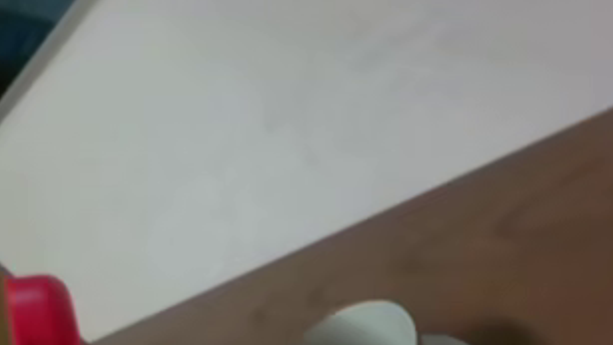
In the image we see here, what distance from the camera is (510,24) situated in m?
0.544

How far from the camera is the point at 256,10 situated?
604 millimetres

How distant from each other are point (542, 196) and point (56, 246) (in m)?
0.709

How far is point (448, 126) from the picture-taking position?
61.2cm

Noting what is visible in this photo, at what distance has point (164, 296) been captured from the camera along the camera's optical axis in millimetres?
922

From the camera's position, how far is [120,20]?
0.662 metres

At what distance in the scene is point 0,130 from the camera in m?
0.835

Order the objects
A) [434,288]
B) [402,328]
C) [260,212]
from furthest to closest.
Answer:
1. [260,212]
2. [434,288]
3. [402,328]

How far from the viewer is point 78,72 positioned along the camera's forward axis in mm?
722

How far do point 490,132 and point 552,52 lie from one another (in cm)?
8.6

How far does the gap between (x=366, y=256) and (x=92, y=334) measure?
0.634m

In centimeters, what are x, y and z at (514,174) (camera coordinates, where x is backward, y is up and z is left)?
(-57.5, -0.3, -16.9)

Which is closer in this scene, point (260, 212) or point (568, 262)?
point (568, 262)

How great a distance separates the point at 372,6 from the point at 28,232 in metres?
0.660

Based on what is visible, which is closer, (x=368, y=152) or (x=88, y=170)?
(x=368, y=152)

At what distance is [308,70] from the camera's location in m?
0.624

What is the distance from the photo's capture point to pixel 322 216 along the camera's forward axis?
2.377 ft

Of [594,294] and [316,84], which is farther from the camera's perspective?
[316,84]

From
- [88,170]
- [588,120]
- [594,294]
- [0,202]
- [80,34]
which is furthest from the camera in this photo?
[0,202]

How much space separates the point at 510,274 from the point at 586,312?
0.259ft

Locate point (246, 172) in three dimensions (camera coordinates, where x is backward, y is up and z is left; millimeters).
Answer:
(-724, 0, 69)

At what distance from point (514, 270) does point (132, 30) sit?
0.432 metres

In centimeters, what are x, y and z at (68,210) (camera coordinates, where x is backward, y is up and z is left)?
(-88.4, -5.3, 33.8)
